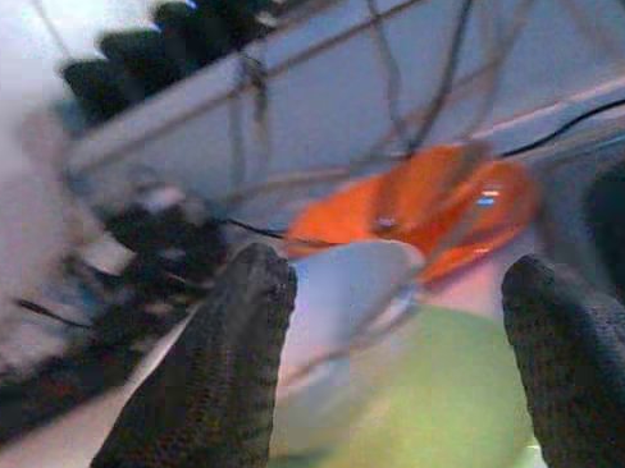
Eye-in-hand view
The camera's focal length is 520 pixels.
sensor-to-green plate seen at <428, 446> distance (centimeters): 21.9
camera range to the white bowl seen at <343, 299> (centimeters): 30.6
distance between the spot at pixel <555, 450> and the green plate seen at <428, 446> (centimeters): 15.5
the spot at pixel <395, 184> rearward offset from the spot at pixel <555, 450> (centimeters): 42.4
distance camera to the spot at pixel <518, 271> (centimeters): 9.5
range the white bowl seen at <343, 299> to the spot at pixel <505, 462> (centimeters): 13.6
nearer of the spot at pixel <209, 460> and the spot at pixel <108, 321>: spot at pixel <209, 460>
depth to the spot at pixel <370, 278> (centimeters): 29.4
